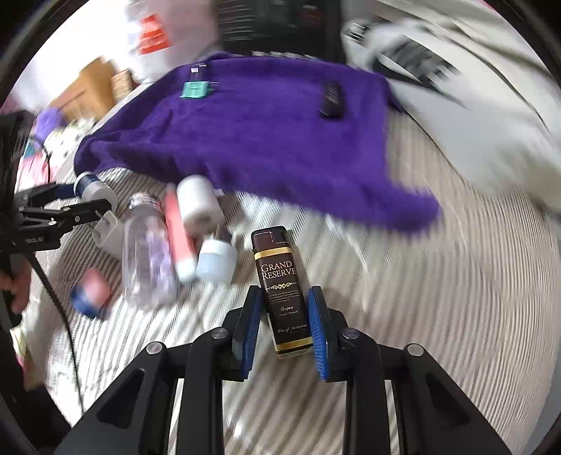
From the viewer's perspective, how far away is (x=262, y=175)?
0.127m

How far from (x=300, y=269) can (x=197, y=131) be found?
7.13 inches

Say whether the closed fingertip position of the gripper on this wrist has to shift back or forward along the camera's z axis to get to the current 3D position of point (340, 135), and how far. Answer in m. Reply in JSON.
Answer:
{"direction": "forward", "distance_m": 0.051}

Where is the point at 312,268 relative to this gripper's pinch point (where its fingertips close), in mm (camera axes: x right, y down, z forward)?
(16, -17, 6)

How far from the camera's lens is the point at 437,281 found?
0.409ft

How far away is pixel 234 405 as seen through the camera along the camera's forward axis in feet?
0.322

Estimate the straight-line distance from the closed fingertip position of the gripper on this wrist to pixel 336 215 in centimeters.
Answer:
5.9

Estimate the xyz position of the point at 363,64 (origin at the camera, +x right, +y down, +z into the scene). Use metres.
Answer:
(0.106, -0.237, 0.210)

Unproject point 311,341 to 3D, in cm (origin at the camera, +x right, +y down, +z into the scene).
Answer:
(1.4, 5.6, 10.7)

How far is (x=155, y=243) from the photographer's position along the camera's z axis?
0.126 metres

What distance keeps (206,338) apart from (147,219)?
0.341ft

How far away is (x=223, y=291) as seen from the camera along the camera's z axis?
0.131 m

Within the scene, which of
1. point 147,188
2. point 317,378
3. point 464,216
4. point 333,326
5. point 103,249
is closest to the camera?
point 333,326

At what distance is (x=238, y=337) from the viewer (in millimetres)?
73

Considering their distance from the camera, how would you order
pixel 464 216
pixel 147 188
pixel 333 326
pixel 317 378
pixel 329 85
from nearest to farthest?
pixel 333 326, pixel 317 378, pixel 464 216, pixel 147 188, pixel 329 85

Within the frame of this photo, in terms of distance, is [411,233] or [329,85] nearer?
[411,233]

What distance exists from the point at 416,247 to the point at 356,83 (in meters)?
0.205

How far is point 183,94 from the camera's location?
0.774 feet

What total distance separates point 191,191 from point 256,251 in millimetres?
61

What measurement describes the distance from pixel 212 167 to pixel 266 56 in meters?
0.318

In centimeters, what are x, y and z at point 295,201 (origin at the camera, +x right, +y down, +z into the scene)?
(0.7, -2.4, 13.7)

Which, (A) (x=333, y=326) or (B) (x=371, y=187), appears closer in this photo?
(A) (x=333, y=326)

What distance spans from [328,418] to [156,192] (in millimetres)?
223

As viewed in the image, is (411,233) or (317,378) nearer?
(317,378)

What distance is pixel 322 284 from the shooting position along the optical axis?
0.427ft

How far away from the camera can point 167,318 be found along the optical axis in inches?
4.84

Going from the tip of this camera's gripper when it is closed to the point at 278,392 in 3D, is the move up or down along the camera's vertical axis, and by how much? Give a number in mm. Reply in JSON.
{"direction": "down", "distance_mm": 54}
